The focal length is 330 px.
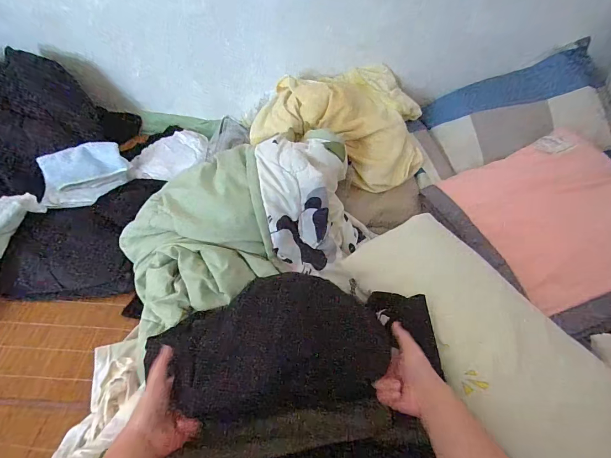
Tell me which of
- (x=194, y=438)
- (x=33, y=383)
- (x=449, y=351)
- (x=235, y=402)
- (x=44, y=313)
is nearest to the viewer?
(x=194, y=438)

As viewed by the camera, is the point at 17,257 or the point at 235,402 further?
the point at 17,257

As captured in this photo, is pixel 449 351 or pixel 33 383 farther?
pixel 33 383

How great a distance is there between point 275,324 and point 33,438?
44.3 cm

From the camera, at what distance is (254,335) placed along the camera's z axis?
0.501 m

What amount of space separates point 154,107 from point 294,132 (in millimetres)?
526

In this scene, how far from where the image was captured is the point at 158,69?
0.992 m

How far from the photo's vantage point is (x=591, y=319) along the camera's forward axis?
0.563 meters

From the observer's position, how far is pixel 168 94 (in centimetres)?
103.8

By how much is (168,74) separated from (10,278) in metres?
0.691

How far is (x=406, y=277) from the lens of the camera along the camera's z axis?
0.586 metres

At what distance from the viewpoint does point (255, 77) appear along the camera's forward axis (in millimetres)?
1040

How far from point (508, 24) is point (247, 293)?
3.441 feet

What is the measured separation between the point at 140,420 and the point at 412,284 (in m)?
0.446

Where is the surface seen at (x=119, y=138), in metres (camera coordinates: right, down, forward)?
(-0.599, -0.291, 1.051)

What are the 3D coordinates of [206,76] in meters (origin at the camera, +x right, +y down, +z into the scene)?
(-0.315, -0.485, 1.035)

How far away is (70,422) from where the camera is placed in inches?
21.94

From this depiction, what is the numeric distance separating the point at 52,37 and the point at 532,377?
1.348m

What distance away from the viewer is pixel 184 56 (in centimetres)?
99.1

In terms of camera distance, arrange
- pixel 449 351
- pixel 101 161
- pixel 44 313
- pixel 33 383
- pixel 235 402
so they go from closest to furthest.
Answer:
pixel 235 402 < pixel 449 351 < pixel 33 383 < pixel 44 313 < pixel 101 161

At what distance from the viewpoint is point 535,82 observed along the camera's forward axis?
954 millimetres

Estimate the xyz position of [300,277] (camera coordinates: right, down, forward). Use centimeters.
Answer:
(-0.8, 8.1, 54.3)

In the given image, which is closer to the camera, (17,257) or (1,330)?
(1,330)
